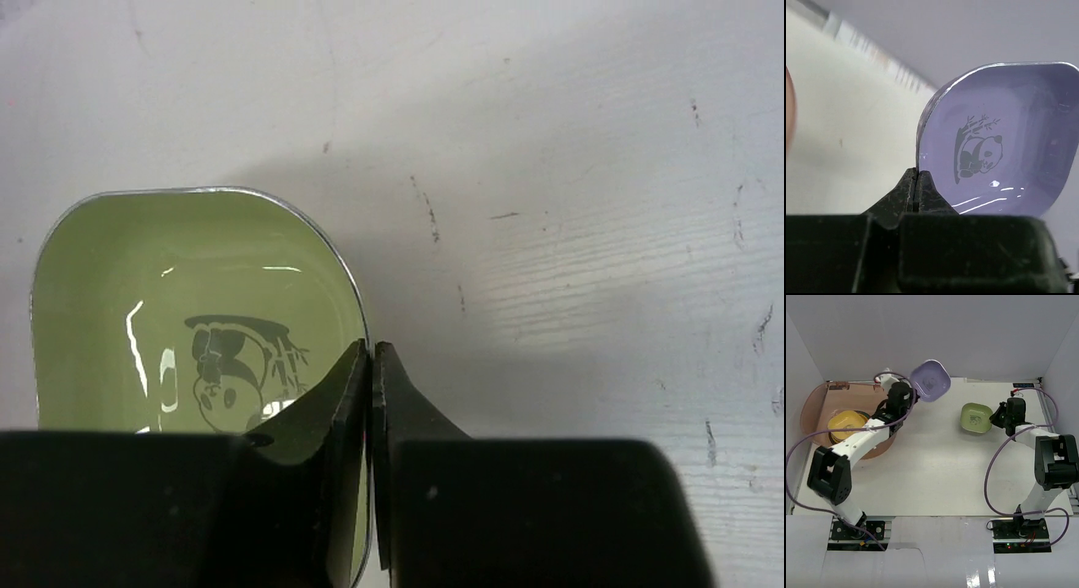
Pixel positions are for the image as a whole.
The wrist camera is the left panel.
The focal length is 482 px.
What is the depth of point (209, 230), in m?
0.185
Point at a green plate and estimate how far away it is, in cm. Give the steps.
Pixel: (184, 318)
Edges: (31, 311), (360, 311)
Span in the image = 360 - 31 = 329 px
Real span ≈ 12.3 cm
Distance from the camera = focal length × real span / span in the image = 482 × 12.3 / 329 = 18.0 cm
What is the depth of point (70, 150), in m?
0.326
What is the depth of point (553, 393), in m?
0.190
